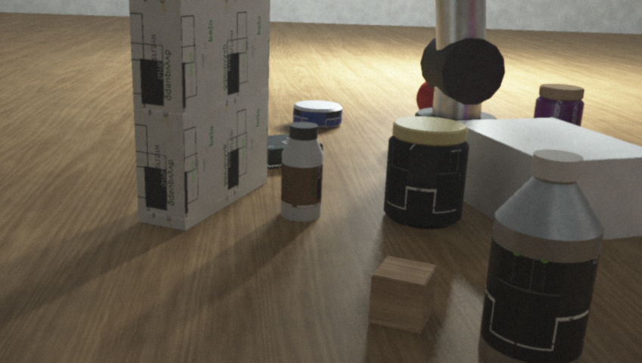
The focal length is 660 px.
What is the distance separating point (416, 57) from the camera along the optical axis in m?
2.22

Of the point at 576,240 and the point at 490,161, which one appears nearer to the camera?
the point at 576,240

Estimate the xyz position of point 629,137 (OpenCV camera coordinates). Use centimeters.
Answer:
(54.1, -7.8, 115.6)

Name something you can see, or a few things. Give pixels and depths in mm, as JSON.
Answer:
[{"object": "block", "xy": [402, 294], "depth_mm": 476}, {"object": "can", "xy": [318, 113], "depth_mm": 1103}, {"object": "jar", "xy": [426, 172], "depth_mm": 662}, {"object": "bottle", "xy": [302, 173], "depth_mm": 678}]

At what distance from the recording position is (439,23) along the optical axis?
1.05m

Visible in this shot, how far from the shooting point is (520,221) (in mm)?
409

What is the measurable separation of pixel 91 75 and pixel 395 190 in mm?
1119

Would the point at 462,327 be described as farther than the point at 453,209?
No

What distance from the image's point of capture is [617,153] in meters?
0.67

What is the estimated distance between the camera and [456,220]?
0.69m

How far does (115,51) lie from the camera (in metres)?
2.06

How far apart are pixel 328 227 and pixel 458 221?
5.72 inches

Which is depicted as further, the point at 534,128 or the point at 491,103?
the point at 491,103

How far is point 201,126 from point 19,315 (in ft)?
0.82

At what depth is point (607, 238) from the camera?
2.221 feet

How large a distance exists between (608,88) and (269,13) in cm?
124.8

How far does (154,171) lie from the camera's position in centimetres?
64.7

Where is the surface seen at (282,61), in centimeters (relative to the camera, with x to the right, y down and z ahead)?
(-11.7, -35.9, 197.2)
